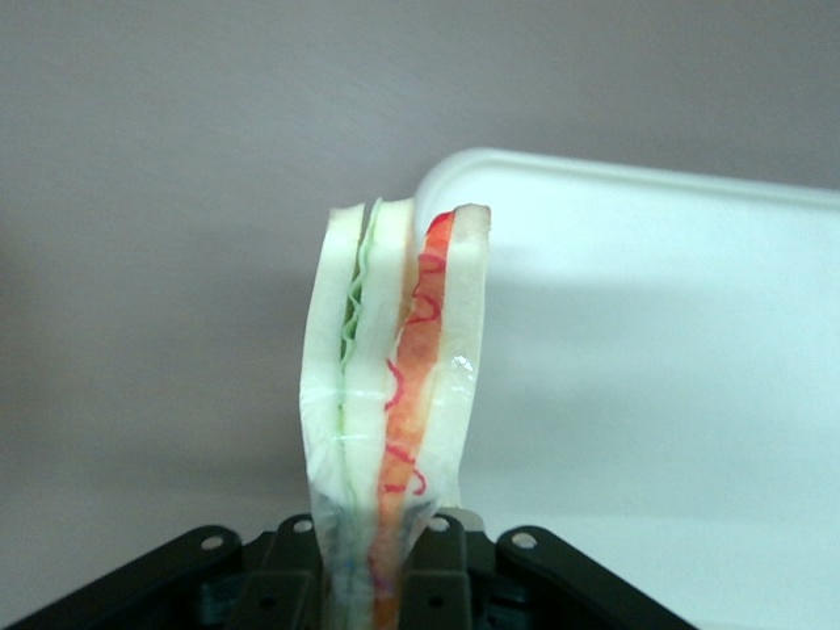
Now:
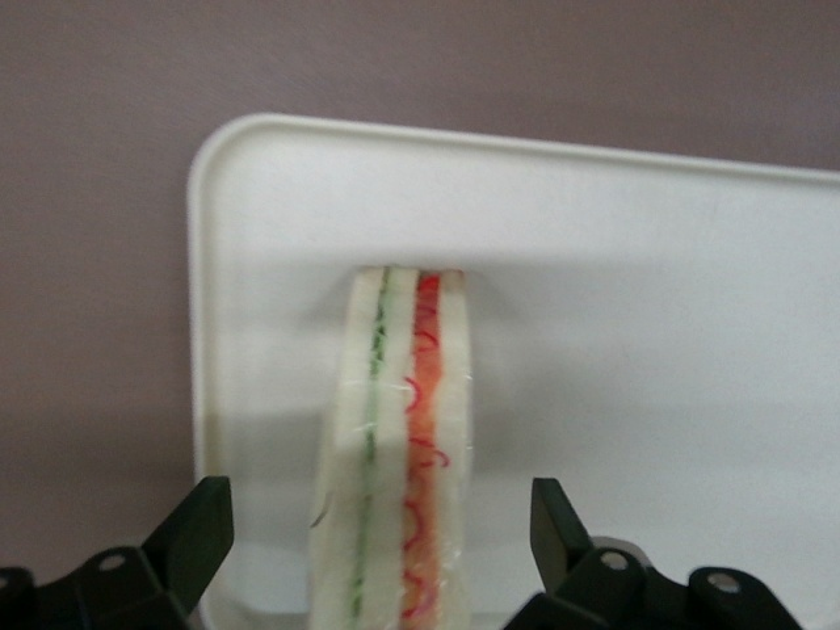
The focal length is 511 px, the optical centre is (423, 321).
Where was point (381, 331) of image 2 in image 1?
moved
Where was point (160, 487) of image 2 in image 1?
hidden
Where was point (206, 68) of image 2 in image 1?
[428, 107]
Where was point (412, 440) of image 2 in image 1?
moved
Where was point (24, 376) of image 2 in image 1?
[243, 365]
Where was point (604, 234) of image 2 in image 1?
[769, 262]
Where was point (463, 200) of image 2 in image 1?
[643, 227]
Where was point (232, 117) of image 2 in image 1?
[446, 148]
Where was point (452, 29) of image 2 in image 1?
[646, 75]
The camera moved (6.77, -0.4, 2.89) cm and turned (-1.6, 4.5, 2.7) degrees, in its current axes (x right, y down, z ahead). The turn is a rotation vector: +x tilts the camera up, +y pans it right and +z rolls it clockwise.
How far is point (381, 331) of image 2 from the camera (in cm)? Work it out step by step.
Same point in image 1: it moved, so can't triangulate
Estimated depth ≈ 18.8 cm
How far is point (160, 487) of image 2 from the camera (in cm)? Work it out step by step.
Same point in image 1: hidden, so can't triangulate
Estimated depth ≈ 24.9 cm
